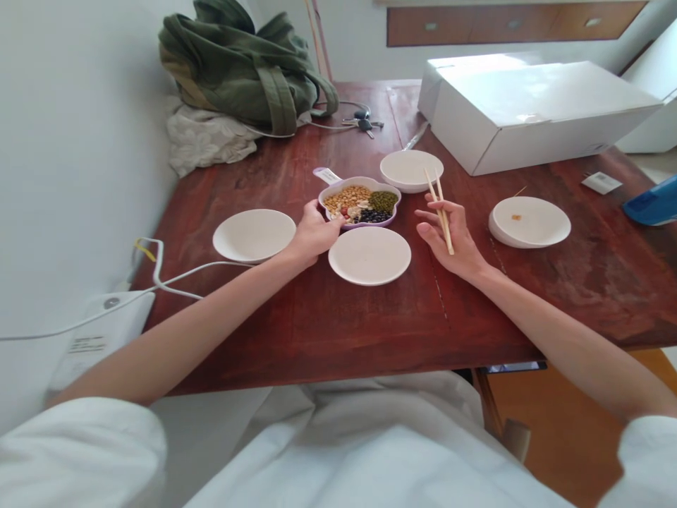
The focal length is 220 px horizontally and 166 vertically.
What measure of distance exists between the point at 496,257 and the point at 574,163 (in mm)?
390

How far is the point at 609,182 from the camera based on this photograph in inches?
13.44

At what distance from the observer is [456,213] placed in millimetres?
281

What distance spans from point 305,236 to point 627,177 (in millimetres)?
692

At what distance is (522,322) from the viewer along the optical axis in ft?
0.840

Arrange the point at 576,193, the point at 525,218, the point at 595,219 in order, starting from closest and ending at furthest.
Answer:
1. the point at 525,218
2. the point at 595,219
3. the point at 576,193

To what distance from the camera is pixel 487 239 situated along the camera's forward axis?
354mm

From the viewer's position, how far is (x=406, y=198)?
0.424 metres

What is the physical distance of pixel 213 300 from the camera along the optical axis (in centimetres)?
28.8

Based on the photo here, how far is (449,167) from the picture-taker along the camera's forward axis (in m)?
0.453

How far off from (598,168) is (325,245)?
641mm

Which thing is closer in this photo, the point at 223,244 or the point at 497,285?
the point at 497,285

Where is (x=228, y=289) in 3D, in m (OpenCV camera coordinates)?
(-0.122, 0.053, 0.288)

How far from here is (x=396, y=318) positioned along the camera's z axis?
0.322m

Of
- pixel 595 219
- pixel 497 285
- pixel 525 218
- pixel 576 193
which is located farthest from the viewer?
pixel 576 193

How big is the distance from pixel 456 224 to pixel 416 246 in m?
0.103

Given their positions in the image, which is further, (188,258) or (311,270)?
(188,258)

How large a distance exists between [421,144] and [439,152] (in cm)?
5.3

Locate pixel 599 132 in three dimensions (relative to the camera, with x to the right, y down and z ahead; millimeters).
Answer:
(504, -316, 335)

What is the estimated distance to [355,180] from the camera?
43.8 cm

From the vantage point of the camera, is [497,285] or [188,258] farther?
[188,258]

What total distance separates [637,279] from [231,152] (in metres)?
0.827

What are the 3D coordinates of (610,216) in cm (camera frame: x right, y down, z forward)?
(51.4, -9.4, 32.9)
